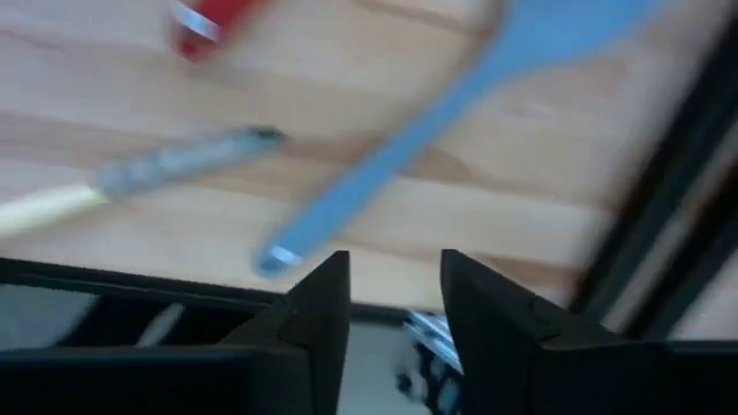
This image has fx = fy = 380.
Distance of the blue spoon at <462, 104> from the gripper fingertips?
11.6 cm
